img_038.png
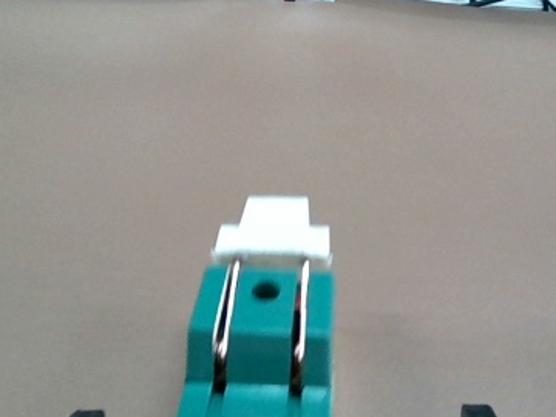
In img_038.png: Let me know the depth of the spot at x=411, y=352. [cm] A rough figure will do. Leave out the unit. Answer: 22
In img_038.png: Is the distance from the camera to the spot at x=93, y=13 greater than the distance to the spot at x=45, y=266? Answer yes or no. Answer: yes
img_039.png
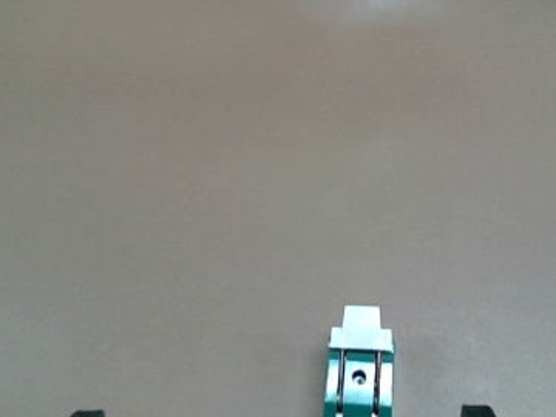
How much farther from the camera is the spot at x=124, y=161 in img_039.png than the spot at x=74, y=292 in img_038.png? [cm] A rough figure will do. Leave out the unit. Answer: 25
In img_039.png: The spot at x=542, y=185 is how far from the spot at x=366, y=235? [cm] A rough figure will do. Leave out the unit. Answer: 14
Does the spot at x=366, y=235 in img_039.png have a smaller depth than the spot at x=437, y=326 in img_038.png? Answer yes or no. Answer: no
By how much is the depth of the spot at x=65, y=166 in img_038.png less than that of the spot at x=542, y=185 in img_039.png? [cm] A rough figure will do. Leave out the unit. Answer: 12
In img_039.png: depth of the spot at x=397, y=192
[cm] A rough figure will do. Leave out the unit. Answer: 45
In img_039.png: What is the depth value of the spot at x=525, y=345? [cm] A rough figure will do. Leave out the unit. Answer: 39
